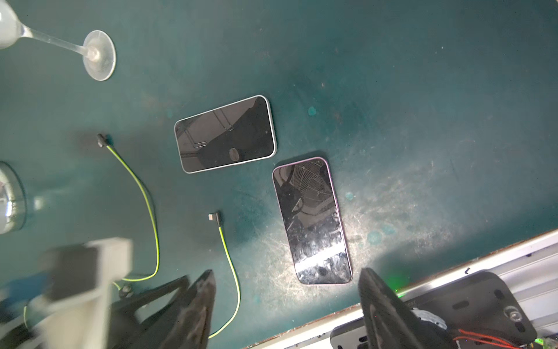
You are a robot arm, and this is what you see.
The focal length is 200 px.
Estimate the purple-edged phone located at (307, 199)'s real width, not how big it looks in the image. 7.0 cm
Estimate the actual length of the purple-edged phone located at (307, 199). 15.0 cm
Could you work out the distance between the purple-edged phone located at (307, 199) and the white-rimmed phone located at (227, 136)? 13.2 cm
